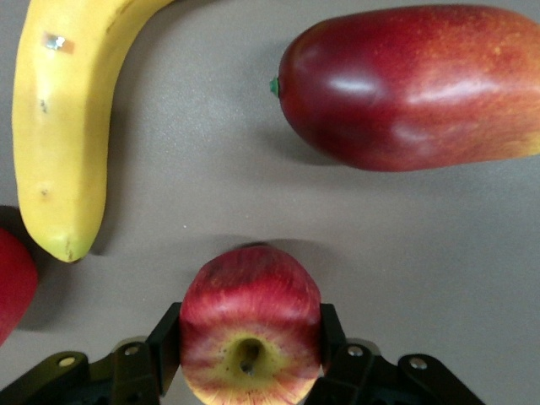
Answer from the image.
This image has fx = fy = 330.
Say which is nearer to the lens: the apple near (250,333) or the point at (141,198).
The apple near (250,333).
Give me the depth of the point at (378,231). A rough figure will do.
182 mm.
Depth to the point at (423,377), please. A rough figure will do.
98 mm.
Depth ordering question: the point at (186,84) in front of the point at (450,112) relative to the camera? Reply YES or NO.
NO.
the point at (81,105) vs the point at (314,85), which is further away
The point at (81,105).
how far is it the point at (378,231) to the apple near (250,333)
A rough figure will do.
92 mm.
